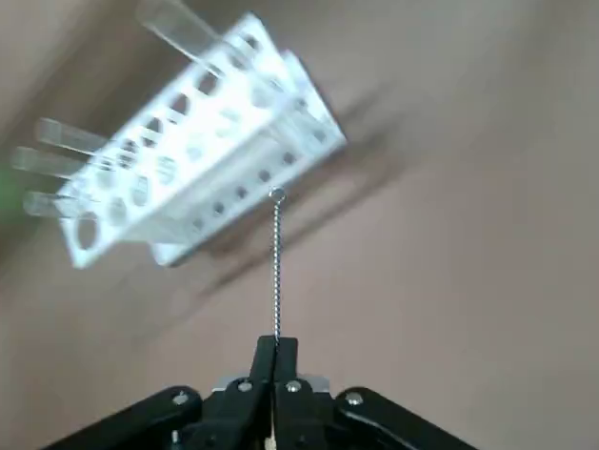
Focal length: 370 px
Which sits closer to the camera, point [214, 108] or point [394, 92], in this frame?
point [214, 108]
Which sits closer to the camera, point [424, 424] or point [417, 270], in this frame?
point [424, 424]
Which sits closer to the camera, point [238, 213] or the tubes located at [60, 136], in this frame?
the tubes located at [60, 136]
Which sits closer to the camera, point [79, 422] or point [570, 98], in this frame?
point [570, 98]
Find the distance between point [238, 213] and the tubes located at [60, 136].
14.8 centimeters
